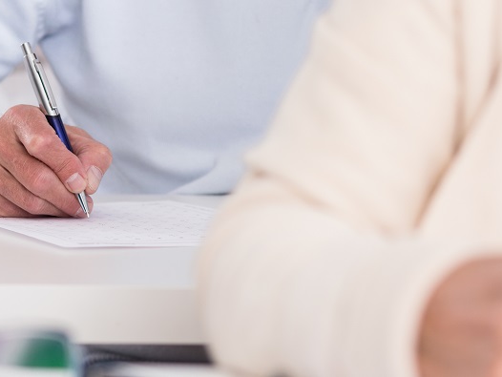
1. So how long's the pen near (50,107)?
5.4 inches
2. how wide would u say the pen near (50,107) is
0.4 inches
